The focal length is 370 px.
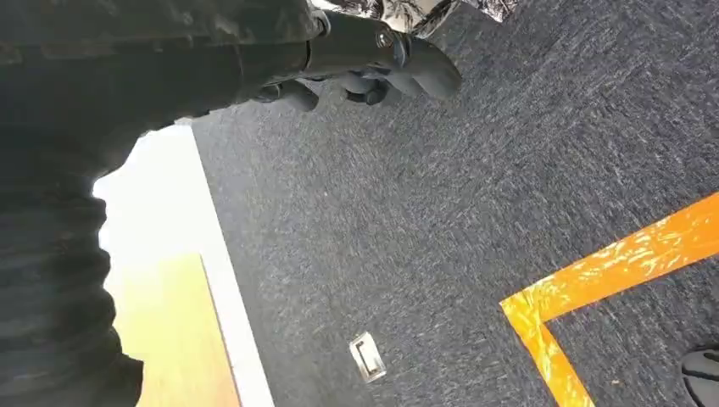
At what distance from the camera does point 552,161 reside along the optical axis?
0.65 metres

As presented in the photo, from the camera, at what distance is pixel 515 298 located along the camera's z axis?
0.73 meters

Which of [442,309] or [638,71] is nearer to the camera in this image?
[638,71]

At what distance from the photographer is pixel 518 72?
67.8cm

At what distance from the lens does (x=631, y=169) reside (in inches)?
22.49

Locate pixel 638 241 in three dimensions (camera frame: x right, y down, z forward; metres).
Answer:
(0.428, 0.049, 0.575)

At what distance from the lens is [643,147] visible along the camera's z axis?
1.831 ft

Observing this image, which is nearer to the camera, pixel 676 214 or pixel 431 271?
pixel 676 214

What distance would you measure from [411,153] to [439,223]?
0.18 metres

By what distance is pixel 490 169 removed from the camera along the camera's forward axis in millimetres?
738

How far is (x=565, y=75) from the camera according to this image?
0.62 metres

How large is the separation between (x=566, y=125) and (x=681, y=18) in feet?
0.65

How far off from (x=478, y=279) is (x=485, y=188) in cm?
19.6

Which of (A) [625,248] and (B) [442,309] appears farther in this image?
(B) [442,309]

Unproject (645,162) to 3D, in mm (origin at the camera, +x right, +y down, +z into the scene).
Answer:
(427, -74, 558)

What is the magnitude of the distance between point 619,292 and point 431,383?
0.50 metres

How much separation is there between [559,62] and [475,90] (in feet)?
0.53

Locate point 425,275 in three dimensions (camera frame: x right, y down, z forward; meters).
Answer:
(0.138, 0.159, 0.893)

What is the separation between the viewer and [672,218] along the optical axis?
1.778ft

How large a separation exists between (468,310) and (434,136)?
1.312ft

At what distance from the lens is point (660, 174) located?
1.796 feet
